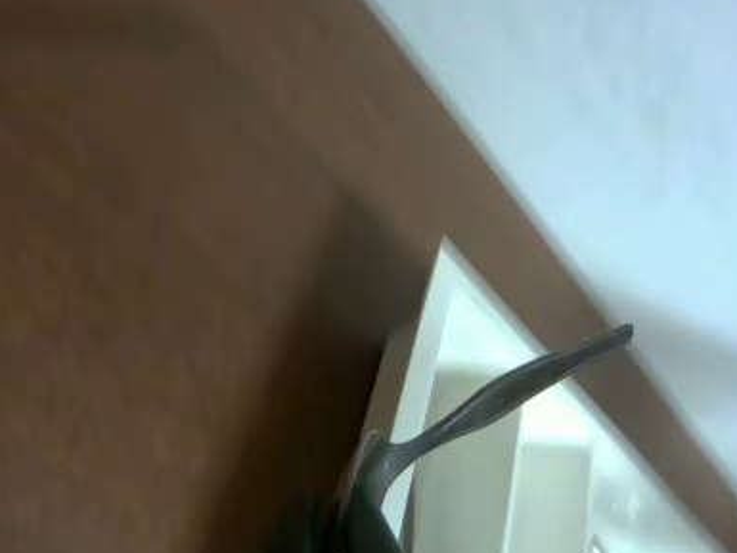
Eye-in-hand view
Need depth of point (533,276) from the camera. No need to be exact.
50 cm

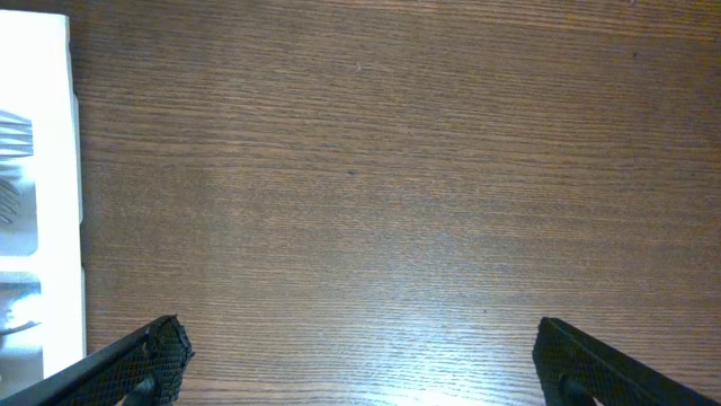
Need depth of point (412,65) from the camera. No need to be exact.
24 cm

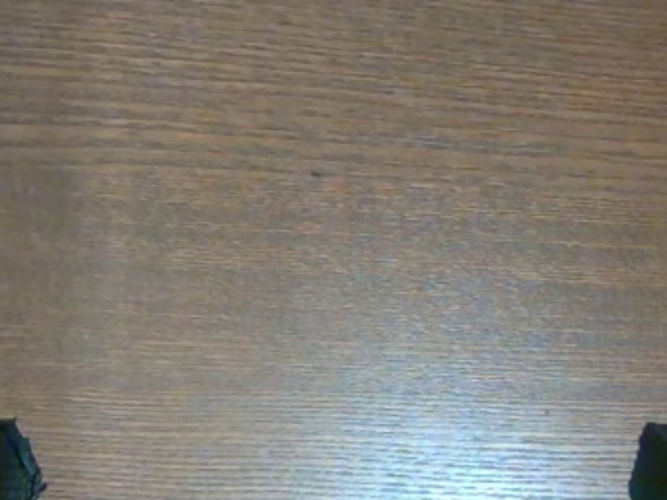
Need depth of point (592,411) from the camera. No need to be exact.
26 cm

